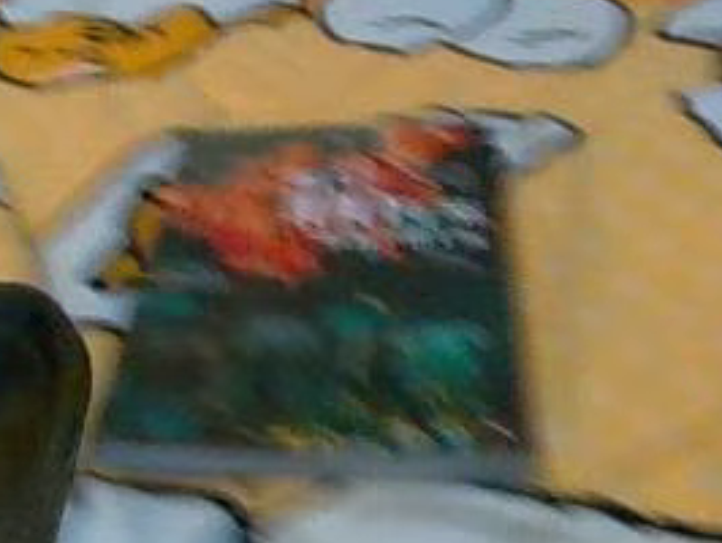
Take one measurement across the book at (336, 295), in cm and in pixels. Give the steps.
True size ≈ 12.9 cm
Edge pixels: (142, 292), (508, 299)
Size in pixels = √((508 - 142)² + (299 - 292)²) = 366 px
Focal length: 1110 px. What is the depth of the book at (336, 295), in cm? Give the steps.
Depth = focal length × true size / size in pixels = 1110 × 12.9 / 366 = 39.1 cm
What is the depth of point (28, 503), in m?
0.087
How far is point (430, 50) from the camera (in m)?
0.593
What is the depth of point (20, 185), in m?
0.470
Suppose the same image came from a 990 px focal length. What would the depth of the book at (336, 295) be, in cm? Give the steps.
Depth = focal length × true size / size in pixels = 990 × 12.9 / 366 = 34.9 cm
